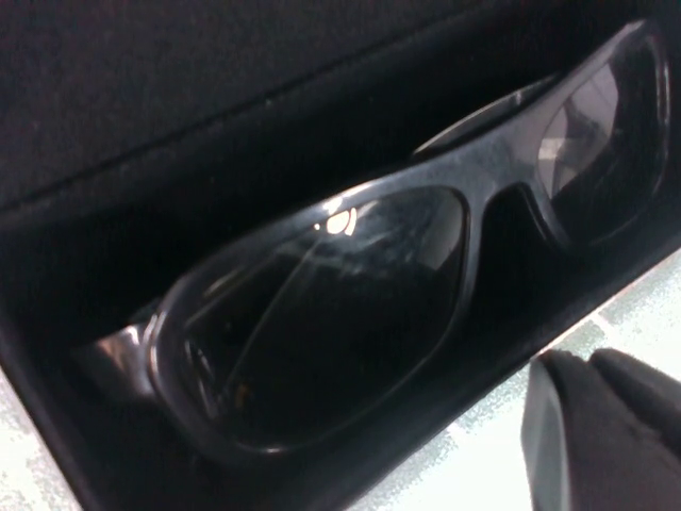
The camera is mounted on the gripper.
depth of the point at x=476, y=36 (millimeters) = 155
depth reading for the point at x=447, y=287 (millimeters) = 116
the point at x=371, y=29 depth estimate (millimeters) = 144
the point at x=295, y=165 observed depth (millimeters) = 135
